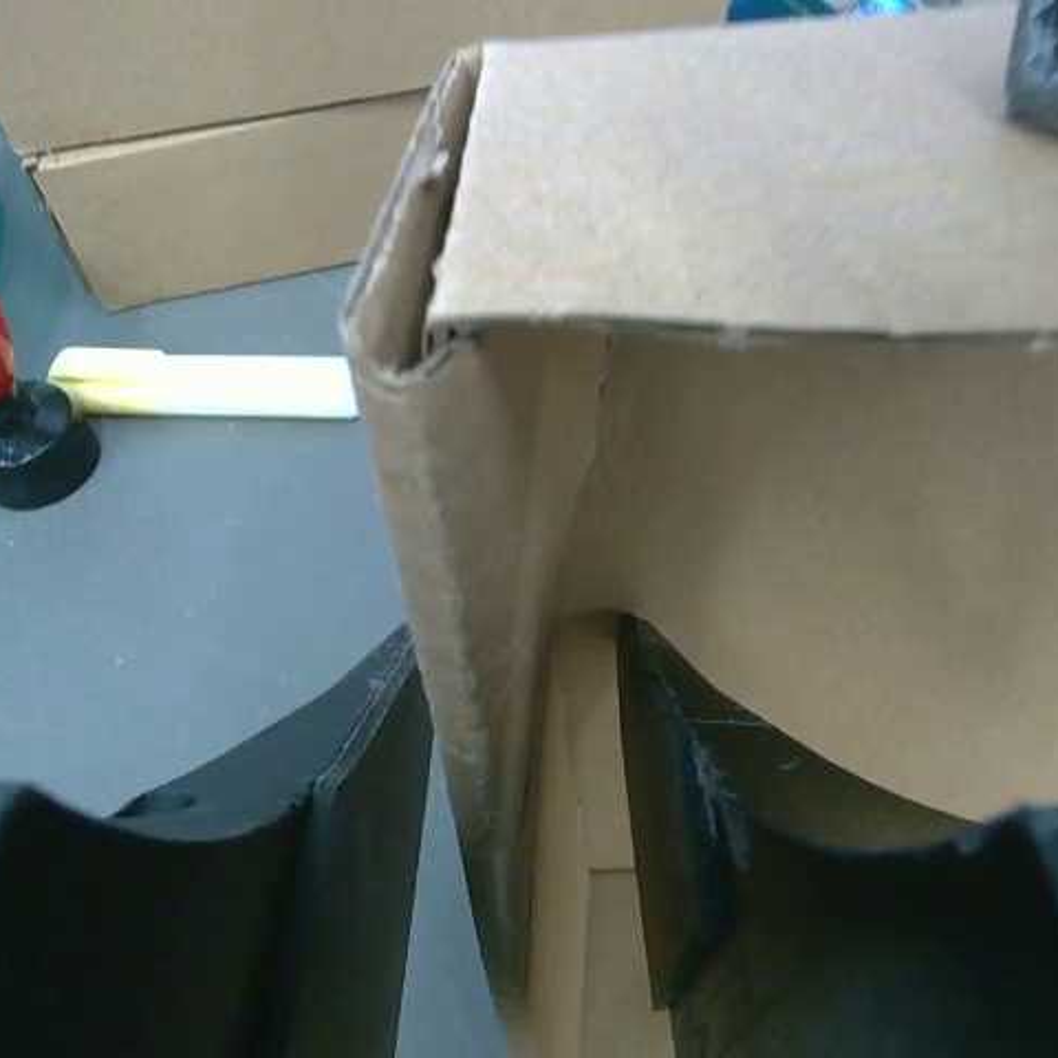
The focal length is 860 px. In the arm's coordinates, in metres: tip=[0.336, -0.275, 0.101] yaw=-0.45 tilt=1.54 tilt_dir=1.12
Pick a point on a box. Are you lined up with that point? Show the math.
Box: pixel (166, 122)
Going straight down, the gripper lands at: (523, 641)
Error right in the image ≈ -0.126 m
Error up in the image ≈ 0.217 m
Image right, in the arm's axes = (cos(yaw), sin(yaw)) = (cos(-0.45), sin(-0.45)) = (0.900, -0.435)
Image up, in the arm's axes = (-sin(yaw), cos(yaw)) = (0.435, 0.900)
Move = error right × image right + error up × image up = -0.126 × (0.900, -0.435) + 0.217 × (0.435, 0.900) = (-0.019, 0.250) m
Target = tip + move = (0.336, -0.275) + (-0.019, 0.250) = (0.317, -0.025) m
Distance to move = √((-0.019)² + 0.250²) = 0.251 m
Lined up (within 0.02 m)? 0.251 ≥ 0.02, so no
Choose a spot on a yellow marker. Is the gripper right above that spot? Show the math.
Yellow marker: pixel (102, 380)
Going straight down, the gripper lands at: (523, 641)
Error right in the image ≈ -0.152 m
Error up in the image ≈ 0.147 m
Image right, in the arm's axes = (cos(yaw), sin(yaw)) = (cos(-0.45), sin(-0.45)) = (0.900, -0.435)
Image up, in the arm's axes = (-sin(yaw), cos(yaw)) = (0.435, 0.900)
Move = error right × image right + error up × image up = -0.152 × (0.900, -0.435) + 0.147 × (0.435, 0.900) = (-0.073, 0.198) m
Target = tip + move = (0.336, -0.275) + (-0.073, 0.198) = (0.263, -0.077) m
Distance to move = √((-0.073)² + 0.198²) = 0.211 m
Lined up (within 0.02 m)? 0.211 ≥ 0.02, so no
